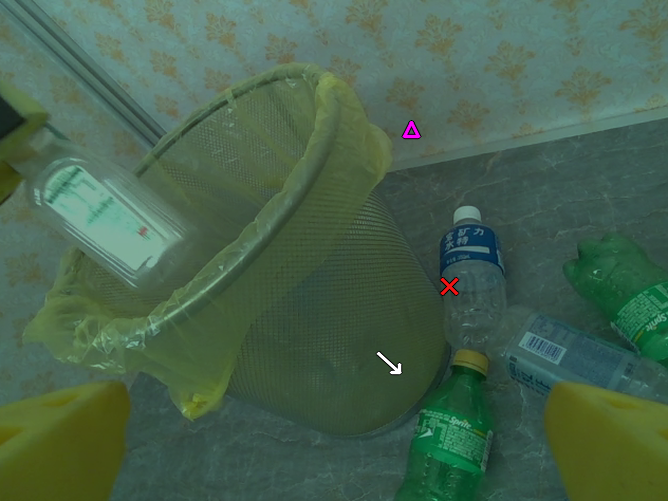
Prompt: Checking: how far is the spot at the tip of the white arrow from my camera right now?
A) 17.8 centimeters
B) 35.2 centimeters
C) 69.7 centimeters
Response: B)

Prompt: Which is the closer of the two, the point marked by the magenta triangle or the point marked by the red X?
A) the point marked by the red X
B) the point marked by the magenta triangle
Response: A)

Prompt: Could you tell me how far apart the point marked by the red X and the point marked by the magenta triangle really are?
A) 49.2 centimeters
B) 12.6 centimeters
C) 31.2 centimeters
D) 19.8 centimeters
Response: C)

